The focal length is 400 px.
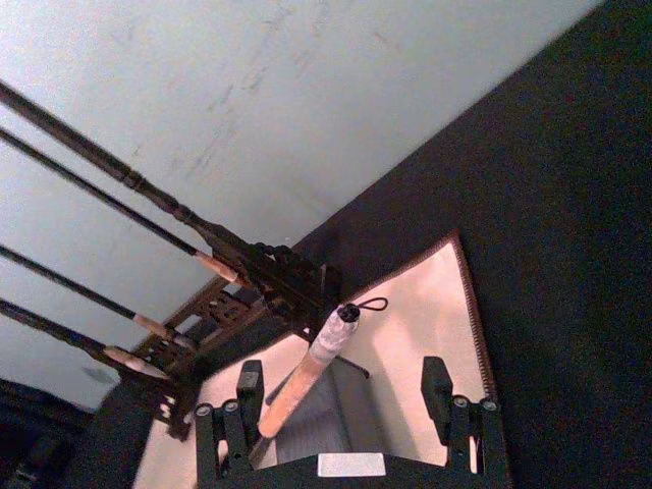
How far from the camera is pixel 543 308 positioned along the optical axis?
22.1cm

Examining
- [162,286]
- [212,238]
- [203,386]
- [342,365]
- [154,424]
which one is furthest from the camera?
[162,286]

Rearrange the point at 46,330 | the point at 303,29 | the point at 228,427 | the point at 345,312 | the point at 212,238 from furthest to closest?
the point at 46,330
the point at 303,29
the point at 212,238
the point at 345,312
the point at 228,427

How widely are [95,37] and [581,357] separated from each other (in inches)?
18.03

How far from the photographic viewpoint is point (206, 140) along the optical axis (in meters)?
0.442

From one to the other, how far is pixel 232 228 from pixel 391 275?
274mm

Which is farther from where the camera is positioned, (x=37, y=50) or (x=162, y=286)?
(x=162, y=286)

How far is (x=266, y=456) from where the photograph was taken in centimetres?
32.6

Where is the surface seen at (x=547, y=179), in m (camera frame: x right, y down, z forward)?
(0.150, -0.044, 0.266)

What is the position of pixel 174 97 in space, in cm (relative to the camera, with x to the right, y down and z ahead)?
(-15.3, -15.2, 41.0)

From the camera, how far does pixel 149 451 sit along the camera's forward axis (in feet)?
1.748

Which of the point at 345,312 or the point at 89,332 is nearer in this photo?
the point at 345,312

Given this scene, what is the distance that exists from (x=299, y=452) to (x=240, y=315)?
0.549 feet

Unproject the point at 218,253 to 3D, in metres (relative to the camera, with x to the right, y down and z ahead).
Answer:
(-0.083, 0.006, 0.319)

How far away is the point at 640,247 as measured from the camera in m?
0.199

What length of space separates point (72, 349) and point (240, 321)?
615 mm

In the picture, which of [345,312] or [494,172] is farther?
[494,172]

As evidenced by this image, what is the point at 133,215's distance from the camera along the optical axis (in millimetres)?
291

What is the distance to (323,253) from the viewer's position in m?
0.463

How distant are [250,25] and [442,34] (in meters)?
0.171

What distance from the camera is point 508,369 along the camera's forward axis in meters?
0.218

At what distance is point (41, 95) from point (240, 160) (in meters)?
0.215

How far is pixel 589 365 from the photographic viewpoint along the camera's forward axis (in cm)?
18.8
